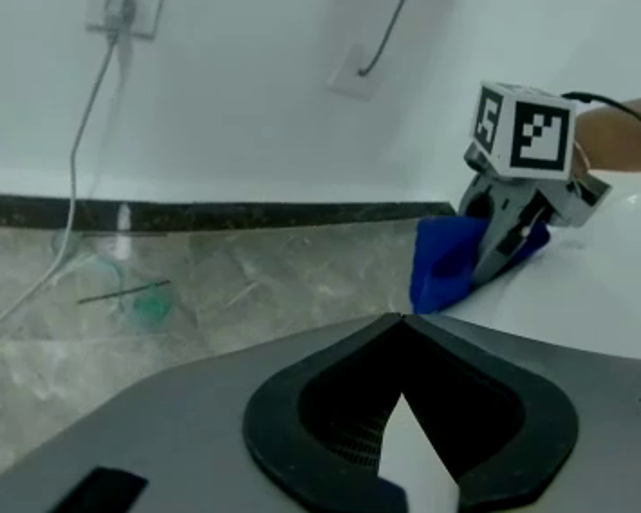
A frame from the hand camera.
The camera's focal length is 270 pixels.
Find which of point (378,8) and point (376,251) lies farther from the camera. Answer in a sentence.
Answer: Point (376,251) is farther.
Report the point-to-point distance between point (378,8) and point (598,27). Answer in a sentence.
Answer: I'd say 0.733 m.
Can you tell how far point (526,26) is from the camera? Tell me briefly.
Answer: Roughly 0.323 m.
If I drew a straight line from point (165,232) to point (157,152), how long would it be? Answer in a sentence.
Answer: I get 0.187 m.
Point (157,152) — depth? Tell me briefly.
Answer: Approximately 0.403 m.
If I drew a straight line from point (493,365) to point (526,26), how long would it be? Tell me briefly.
Answer: Roughly 0.675 m in a straight line.
From the camera, how far is point (598,27)? Answer in a sentence.
Answer: The camera is 0.317 m from point (598,27).
At what distance from the camera does point (493,365) appear? Tell me briefly.
Answer: Somewhere near 0.068 m.
